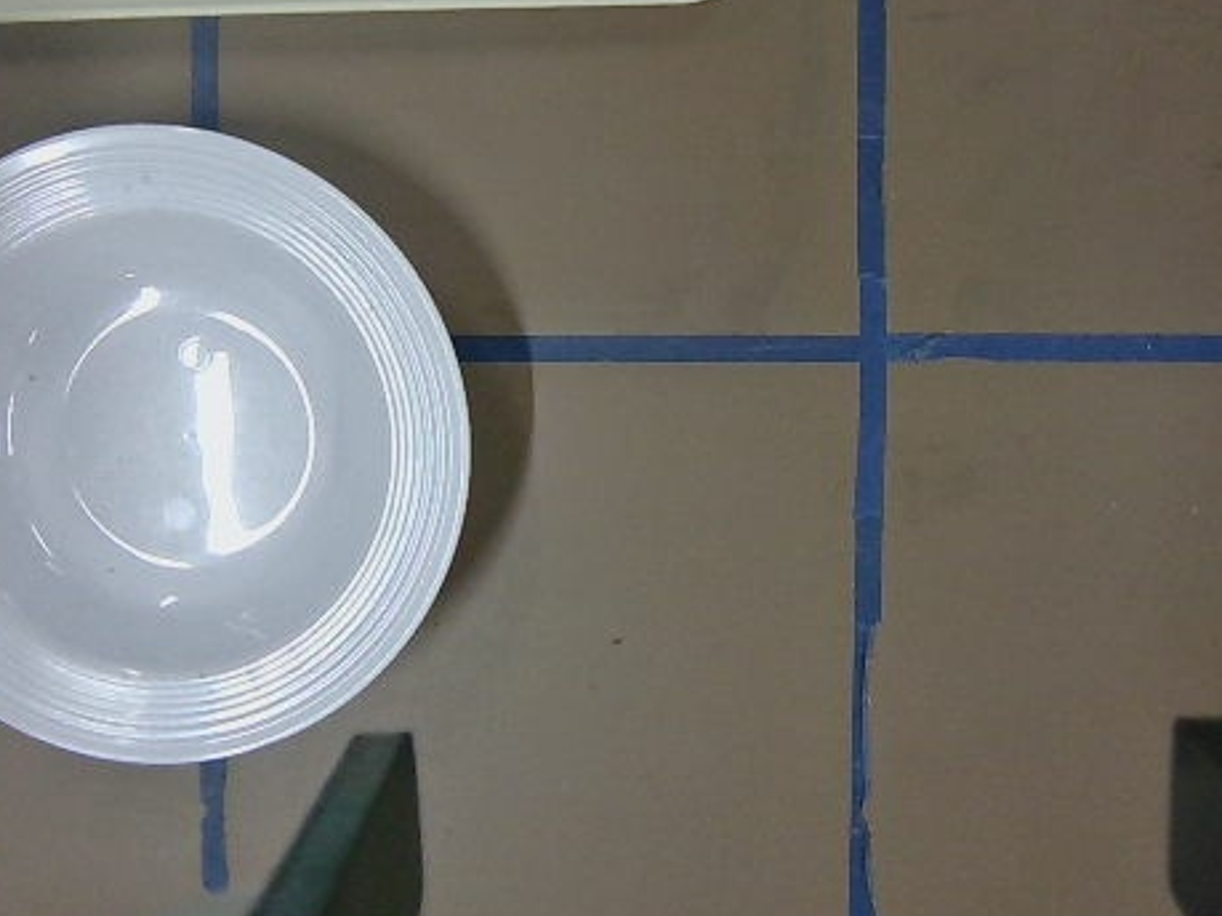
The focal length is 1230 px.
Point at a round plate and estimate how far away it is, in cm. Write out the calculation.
Location: (153, 432)
Endpoints: (153, 126), (153, 760)
Size in the image = 760 - 126 = 634 px
Physical size ≈ 22.4 cm
Distance = focal length × physical size / size in the image = 1230 × 22.4 / 634 = 43.5 cm
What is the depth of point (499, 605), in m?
0.457
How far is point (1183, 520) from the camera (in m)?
0.450
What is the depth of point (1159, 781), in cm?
45.6
